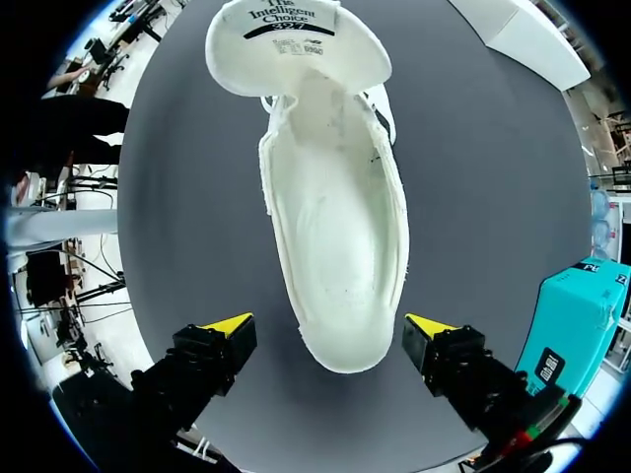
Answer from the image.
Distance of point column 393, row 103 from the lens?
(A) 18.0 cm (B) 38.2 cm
(A) 18.0 cm
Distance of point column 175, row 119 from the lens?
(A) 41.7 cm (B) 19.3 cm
(B) 19.3 cm
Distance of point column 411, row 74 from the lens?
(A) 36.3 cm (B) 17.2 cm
(B) 17.2 cm
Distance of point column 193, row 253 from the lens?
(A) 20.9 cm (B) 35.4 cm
(A) 20.9 cm
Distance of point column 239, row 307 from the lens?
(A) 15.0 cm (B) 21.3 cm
(B) 21.3 cm
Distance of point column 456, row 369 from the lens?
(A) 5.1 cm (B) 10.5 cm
(A) 5.1 cm
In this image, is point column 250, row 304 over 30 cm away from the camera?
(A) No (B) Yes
(A) No
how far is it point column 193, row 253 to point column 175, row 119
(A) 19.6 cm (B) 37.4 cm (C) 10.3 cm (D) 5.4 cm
(A) 19.6 cm
